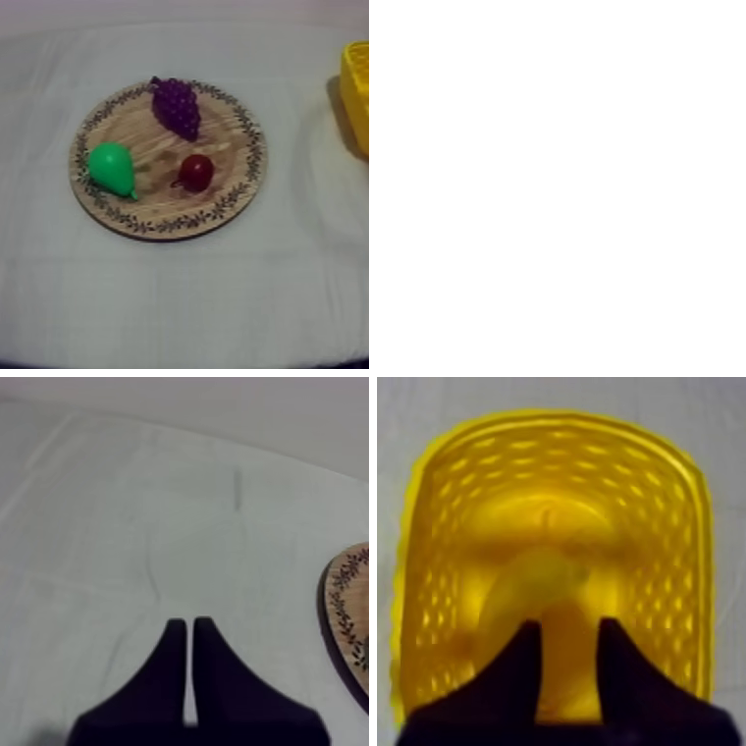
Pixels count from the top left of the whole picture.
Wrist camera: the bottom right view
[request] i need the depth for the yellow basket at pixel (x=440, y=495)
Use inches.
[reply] It's roughly 8.7 inches from the lens.
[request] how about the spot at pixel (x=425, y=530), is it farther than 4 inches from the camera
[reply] Yes.
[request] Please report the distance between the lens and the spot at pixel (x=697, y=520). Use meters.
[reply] 0.231 meters from the camera.
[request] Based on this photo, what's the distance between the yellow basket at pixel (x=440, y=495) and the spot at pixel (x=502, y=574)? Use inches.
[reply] My estimate is 3.7 inches.
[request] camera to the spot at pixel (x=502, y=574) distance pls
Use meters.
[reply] The spot at pixel (x=502, y=574) sits about 0.296 meters away.
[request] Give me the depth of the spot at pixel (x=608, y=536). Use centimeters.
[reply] Estimated at 31.2 centimeters.
